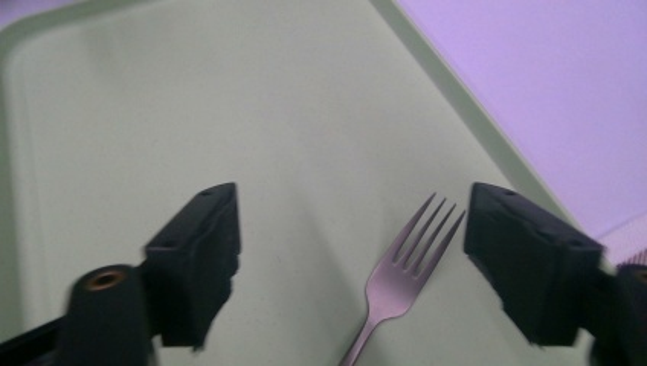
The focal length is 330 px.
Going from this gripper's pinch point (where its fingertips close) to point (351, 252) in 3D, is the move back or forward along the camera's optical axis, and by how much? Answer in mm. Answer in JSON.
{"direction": "forward", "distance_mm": 59}

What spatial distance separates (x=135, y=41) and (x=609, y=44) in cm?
33.8

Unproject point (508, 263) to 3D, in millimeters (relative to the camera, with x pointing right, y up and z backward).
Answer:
(45, -19, -79)

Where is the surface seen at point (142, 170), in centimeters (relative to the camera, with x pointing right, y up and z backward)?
(-10.4, 0.7, -19.1)

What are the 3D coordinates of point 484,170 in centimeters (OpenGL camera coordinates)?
(9.2, 0.7, -18.9)

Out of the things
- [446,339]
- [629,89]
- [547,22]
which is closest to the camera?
[446,339]

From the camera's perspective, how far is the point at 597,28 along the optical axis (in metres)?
0.243

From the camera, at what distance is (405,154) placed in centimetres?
19.5

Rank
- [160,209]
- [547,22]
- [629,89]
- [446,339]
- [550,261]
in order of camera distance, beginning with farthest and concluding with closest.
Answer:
1. [547,22]
2. [629,89]
3. [160,209]
4. [446,339]
5. [550,261]

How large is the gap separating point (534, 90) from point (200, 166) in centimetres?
21.9

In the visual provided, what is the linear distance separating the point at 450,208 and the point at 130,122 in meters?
0.197

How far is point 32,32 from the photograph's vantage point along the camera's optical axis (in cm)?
23.2

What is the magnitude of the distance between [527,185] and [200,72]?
21.1cm

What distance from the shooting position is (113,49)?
229 millimetres

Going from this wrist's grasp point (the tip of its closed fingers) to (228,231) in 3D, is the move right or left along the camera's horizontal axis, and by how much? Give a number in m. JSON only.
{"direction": "left", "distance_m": 0.033}

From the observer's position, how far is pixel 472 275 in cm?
16.6

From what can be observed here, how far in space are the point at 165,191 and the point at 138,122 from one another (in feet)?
0.174

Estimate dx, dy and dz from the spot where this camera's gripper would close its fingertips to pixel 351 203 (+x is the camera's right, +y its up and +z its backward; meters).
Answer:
(0.007, -0.005, -0.070)

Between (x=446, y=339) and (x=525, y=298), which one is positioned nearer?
(x=525, y=298)

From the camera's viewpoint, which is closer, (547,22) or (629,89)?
(629,89)

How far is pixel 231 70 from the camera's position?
0.223 m

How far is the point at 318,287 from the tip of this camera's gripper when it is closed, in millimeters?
70

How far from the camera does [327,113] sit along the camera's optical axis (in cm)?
20.7

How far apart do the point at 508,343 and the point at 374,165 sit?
4.31 inches

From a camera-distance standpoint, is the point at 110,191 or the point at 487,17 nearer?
the point at 110,191

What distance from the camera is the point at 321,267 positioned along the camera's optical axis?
0.169 meters

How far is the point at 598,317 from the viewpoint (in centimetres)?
6.5
